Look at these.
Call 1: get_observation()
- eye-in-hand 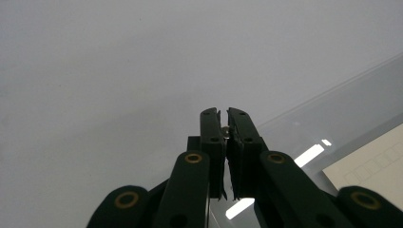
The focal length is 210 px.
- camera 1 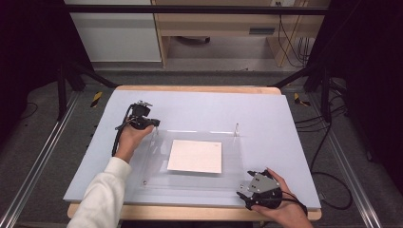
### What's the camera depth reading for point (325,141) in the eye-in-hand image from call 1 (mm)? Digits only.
161

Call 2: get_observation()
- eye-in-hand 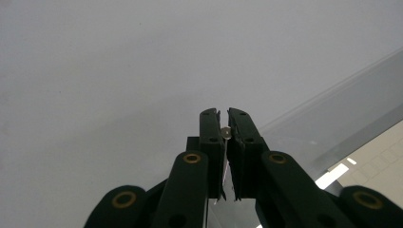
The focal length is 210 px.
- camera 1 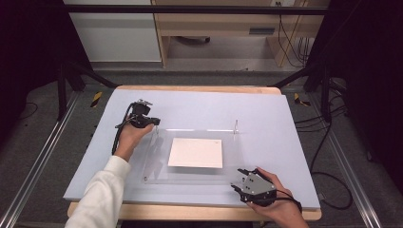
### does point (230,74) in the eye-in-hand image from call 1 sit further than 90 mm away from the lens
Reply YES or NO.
YES.

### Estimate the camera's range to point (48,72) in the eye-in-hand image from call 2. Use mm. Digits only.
162

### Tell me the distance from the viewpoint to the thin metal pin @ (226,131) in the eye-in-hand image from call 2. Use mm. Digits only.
95

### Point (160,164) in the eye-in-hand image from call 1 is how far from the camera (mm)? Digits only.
142

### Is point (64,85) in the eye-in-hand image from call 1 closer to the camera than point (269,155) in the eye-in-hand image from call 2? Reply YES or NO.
NO.

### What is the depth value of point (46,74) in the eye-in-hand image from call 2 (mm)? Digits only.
161

